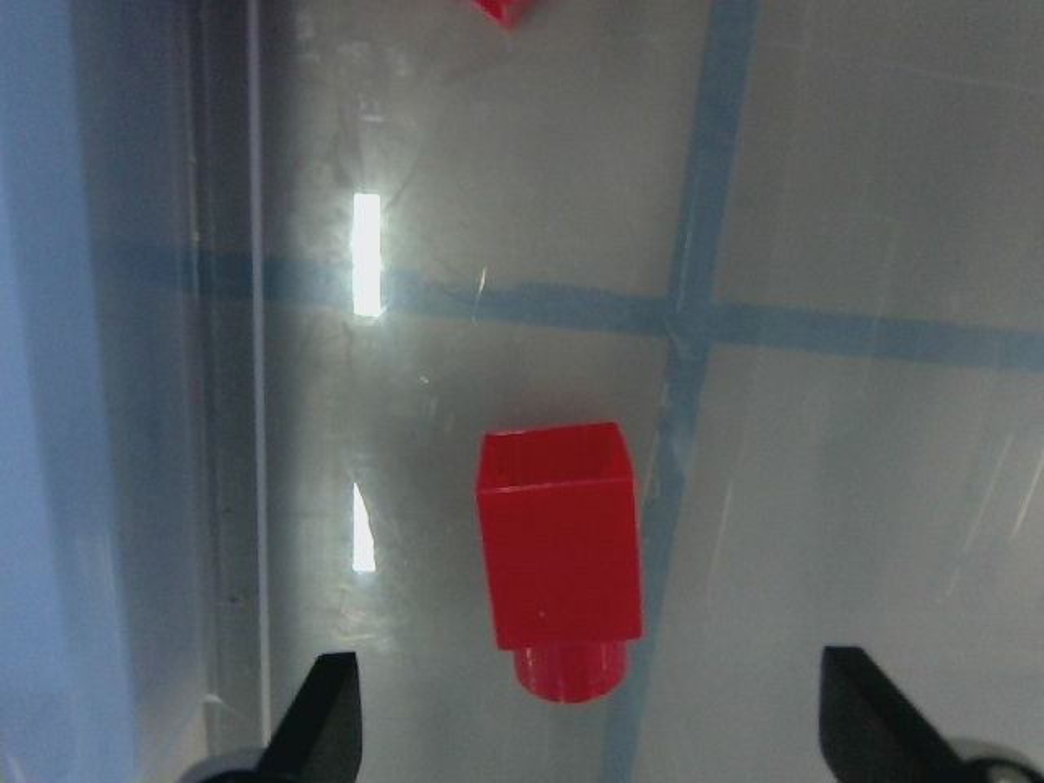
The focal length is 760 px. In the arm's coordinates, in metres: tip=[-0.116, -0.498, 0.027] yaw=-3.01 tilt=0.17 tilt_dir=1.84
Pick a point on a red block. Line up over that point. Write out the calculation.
Red block: at (558, 563)
Spot straight below the gripper: (585, 665)
Gap right in the picture ≈ -0.007 m
Gap up in the picture ≈ 0.027 m
Picture right, in the arm's axes = (cos(yaw), sin(yaw)) = (cos(-3.01), sin(-3.01)) = (-0.991, -0.131)
Picture up, in the arm's axes = (-sin(yaw), cos(yaw)) = (0.131, -0.991)
Move = gap right · picture right + gap up · picture up = -0.007 · (-0.991, -0.131) + 0.027 · (0.131, -0.991) = (0.010, -0.026) m
Goal = tip + move = (-0.116, -0.498) + (0.010, -0.026) = (-0.106, -0.524) m
Distance to move = √(0.010² + (-0.026)²) = 0.028 m
Lined up before moving (within 0.02 m)? 0.028 ≥ 0.02, so no
